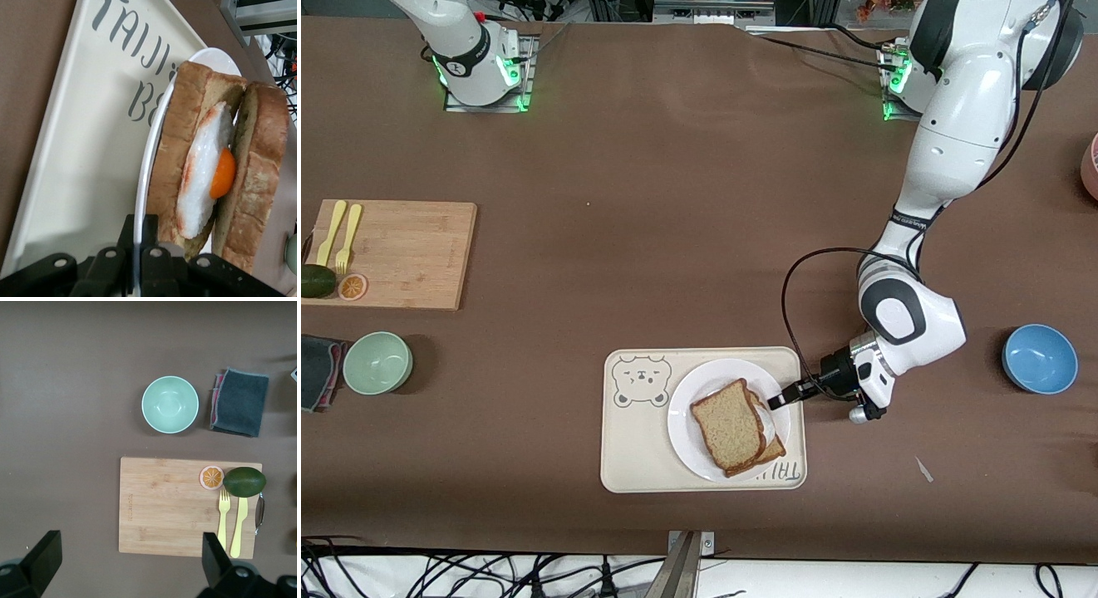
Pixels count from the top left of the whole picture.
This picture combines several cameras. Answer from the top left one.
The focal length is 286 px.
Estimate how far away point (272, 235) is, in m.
0.586
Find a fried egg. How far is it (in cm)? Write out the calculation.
Position in the image: (212, 168)
Edges: (196, 236), (222, 101)
Apparent size = √((222 − 196)² + (236 − 101)²) = 137 px
Physical size ≈ 8.7 cm
Depth = focal length × physical size ÷ apparent size = 286 × 8.7 ÷ 137 = 18.2 cm
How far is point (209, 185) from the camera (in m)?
0.171
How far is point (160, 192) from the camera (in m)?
0.156
